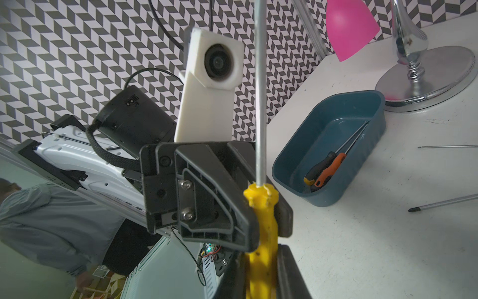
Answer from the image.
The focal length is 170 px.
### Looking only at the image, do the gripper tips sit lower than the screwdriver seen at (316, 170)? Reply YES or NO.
YES

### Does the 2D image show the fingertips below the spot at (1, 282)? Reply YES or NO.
NO

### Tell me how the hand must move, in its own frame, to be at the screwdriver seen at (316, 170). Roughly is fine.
right 133 mm, down 92 mm, forward 234 mm

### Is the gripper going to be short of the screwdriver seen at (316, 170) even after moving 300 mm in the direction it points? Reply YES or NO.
NO

